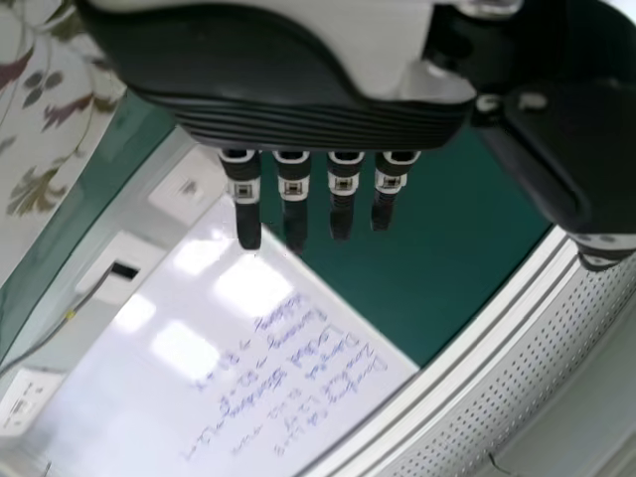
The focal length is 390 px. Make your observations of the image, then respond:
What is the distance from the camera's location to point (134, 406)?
564 millimetres

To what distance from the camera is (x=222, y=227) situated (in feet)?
1.821

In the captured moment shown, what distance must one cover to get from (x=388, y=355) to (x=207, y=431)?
349 mm

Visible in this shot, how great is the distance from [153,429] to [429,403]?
507 millimetres

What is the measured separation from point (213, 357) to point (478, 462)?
25.60 inches

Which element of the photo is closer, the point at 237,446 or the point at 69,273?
the point at 69,273

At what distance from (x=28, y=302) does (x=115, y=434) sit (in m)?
0.322

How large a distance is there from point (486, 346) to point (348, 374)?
266 mm

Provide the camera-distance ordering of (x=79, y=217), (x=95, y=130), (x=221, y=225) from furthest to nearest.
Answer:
(x=221, y=225)
(x=79, y=217)
(x=95, y=130)

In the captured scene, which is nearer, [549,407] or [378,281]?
[378,281]

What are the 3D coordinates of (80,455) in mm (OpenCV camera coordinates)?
(-468, 438, 555)

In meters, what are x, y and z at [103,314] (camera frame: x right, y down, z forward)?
(-0.335, 0.133, 0.508)

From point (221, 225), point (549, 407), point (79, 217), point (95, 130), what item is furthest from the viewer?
point (549, 407)

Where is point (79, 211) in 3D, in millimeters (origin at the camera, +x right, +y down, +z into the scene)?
(-296, -18, 403)

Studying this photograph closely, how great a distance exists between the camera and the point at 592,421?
0.676m

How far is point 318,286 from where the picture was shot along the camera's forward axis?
0.601 meters

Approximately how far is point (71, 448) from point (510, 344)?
87.1cm

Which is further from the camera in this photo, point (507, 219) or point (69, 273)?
point (507, 219)

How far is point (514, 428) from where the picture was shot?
74.4cm

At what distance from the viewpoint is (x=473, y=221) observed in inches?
25.15

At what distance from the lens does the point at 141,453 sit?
58.0cm

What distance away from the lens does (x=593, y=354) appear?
767 millimetres

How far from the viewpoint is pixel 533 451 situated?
723mm
